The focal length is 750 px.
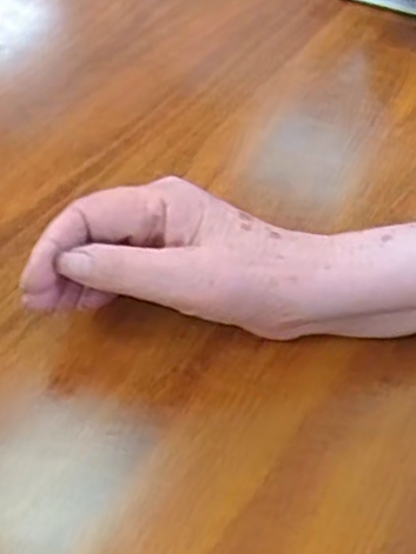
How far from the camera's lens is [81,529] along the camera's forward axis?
12.30 inches

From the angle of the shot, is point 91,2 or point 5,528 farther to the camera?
point 91,2

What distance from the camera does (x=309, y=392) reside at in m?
0.35

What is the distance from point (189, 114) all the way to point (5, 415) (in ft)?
0.73

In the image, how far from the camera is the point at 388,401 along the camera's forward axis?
356 millimetres

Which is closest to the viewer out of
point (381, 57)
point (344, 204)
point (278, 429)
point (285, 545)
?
point (285, 545)

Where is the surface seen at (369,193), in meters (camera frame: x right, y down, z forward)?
(0.095, -0.049, 0.437)

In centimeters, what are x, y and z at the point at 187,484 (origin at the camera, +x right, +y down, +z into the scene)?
(-0.8, 9.1, 32.6)

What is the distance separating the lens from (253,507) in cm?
31.9

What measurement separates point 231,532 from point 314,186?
0.693ft

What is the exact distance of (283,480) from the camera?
32.7cm

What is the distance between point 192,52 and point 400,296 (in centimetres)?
26.3

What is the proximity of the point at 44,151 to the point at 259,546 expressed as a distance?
0.856ft

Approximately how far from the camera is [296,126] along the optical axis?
18.34 inches

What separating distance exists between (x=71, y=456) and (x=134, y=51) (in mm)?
293

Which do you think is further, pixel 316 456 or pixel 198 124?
pixel 198 124

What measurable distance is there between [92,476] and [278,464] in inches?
3.19

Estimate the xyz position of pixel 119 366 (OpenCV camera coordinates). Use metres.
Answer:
(-0.041, 0.043, 0.362)

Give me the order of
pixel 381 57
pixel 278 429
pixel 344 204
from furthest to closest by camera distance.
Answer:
pixel 381 57 → pixel 344 204 → pixel 278 429

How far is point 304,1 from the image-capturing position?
0.56m

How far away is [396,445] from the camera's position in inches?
13.40

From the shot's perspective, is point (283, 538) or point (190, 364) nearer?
point (283, 538)

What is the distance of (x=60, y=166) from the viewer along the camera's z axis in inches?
17.40
